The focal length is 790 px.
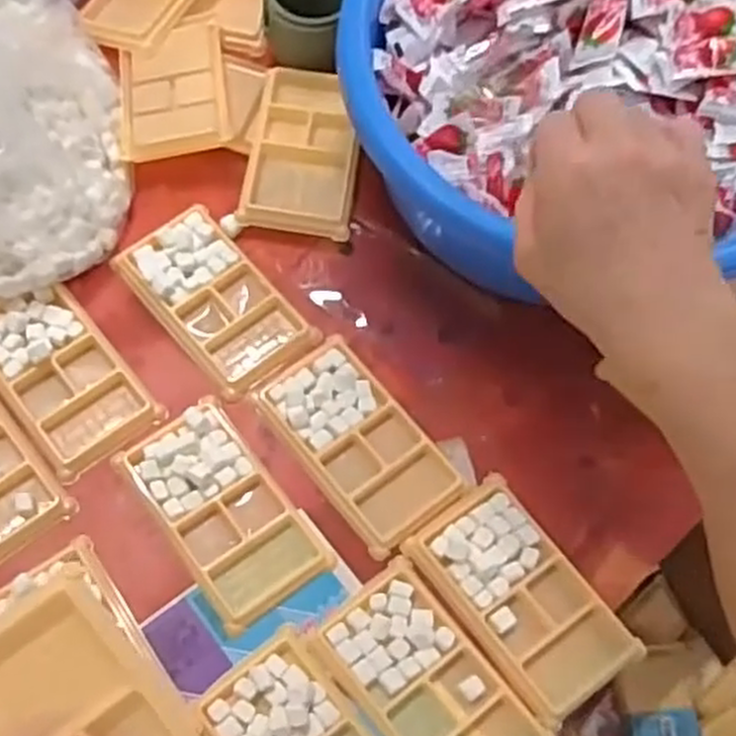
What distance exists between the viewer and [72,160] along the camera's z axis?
21.98 inches

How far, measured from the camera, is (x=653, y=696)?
2.523 feet

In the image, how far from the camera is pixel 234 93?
61.0 cm

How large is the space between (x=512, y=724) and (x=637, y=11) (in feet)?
1.493

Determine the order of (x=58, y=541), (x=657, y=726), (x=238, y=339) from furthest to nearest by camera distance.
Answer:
(x=657, y=726) > (x=238, y=339) > (x=58, y=541)

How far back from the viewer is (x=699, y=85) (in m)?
0.567

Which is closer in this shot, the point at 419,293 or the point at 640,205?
the point at 640,205

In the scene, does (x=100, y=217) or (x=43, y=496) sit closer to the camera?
(x=43, y=496)

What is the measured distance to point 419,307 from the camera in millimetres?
587

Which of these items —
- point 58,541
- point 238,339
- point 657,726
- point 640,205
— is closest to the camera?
point 640,205

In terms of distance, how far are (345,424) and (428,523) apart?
82 mm

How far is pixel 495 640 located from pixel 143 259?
0.342 m

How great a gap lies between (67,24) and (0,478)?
1.158 ft

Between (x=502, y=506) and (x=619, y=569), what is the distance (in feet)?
0.276

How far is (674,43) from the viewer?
22.27 inches

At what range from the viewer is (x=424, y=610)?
46.6cm

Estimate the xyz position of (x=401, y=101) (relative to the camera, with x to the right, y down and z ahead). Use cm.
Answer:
(1.7, -17.6, 56.8)

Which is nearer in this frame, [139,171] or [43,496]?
[43,496]

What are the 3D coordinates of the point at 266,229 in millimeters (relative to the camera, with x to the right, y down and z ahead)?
(-77, -97, 580)

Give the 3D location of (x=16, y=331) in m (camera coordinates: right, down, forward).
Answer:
(-0.238, -0.023, 0.510)

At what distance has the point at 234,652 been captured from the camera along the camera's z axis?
44.7 centimetres

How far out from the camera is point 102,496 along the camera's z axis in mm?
479

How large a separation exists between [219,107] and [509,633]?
0.422 m
